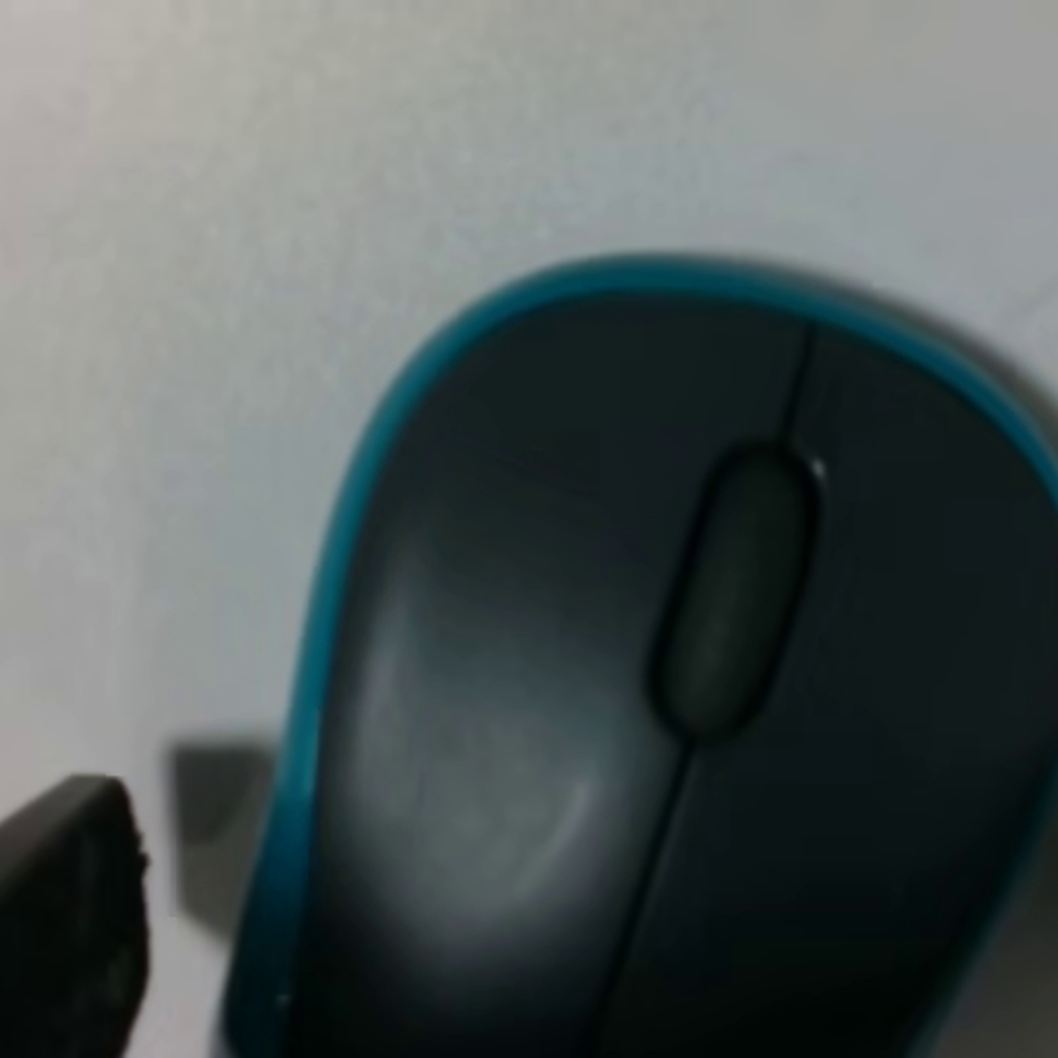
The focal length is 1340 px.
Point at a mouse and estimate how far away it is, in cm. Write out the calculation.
Location: (686, 704)
Endpoints: (307, 620), (1056, 784)
Apparent size = sqrt((1056 - 307)^2 + (784 - 620)^2) = 767 px
Real size: about 5.3 cm
Distance from the camera = focal length * real size / apparent size = 1340 * 5.3 / 767 = 9.3 cm
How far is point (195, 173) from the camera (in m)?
0.110
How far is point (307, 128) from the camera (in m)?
0.108
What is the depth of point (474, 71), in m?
0.106
